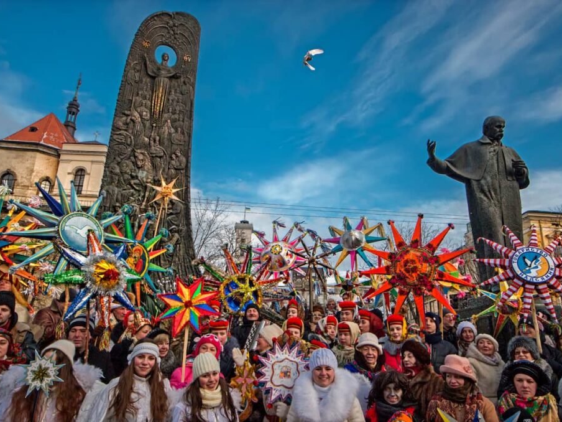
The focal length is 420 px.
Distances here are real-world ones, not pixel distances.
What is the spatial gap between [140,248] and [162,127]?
860cm

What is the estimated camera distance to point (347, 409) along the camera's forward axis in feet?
12.7

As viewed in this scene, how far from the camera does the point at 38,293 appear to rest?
1429 centimetres

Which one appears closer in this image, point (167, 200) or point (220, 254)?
point (167, 200)

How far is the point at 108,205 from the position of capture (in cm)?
1592

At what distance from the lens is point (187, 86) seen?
60.5ft

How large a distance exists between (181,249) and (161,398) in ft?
41.1

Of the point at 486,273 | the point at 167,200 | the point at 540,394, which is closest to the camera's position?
the point at 540,394

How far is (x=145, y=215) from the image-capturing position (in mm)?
13784

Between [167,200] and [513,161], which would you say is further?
[167,200]

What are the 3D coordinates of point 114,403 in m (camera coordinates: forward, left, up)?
(3.86, 1.53, -1.76)

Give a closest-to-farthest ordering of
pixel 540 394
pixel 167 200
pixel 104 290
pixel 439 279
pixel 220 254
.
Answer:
pixel 540 394 < pixel 104 290 < pixel 439 279 < pixel 167 200 < pixel 220 254

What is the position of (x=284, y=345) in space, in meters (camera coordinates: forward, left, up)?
(5.39, -0.05, -1.74)

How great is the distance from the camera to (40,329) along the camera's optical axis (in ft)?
22.9

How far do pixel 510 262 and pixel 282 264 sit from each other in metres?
6.92

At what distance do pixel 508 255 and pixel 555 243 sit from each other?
2.67ft

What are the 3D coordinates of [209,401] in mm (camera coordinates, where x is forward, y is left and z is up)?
(3963, 680, -1808)

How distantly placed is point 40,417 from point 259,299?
5406 mm

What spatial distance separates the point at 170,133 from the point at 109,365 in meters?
13.3

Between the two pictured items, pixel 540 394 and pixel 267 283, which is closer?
pixel 540 394

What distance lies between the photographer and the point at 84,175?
128ft

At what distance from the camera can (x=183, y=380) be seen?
5015 millimetres

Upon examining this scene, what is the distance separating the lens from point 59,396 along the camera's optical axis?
155 inches
